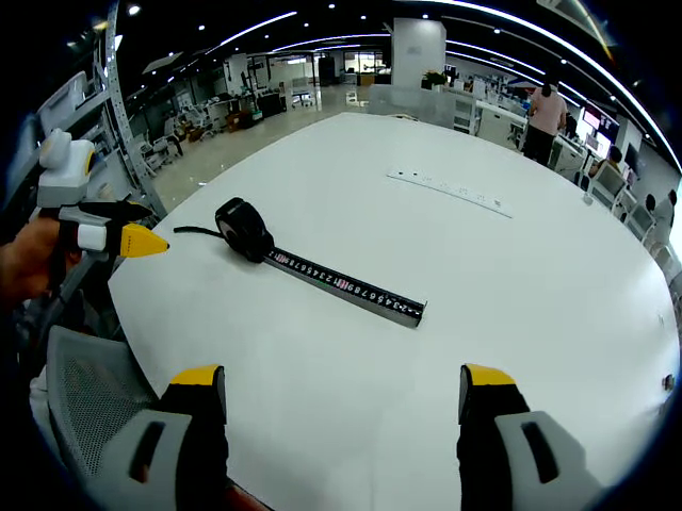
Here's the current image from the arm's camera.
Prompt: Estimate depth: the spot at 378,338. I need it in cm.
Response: about 24.6 centimetres

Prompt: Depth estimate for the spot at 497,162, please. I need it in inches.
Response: about 23.4 inches

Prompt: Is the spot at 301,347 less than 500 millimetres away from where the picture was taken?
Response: yes

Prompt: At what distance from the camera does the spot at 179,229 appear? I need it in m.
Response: about 0.394 metres

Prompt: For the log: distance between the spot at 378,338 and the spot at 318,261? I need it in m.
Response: about 0.141 metres

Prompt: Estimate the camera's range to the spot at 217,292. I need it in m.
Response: about 0.292 metres

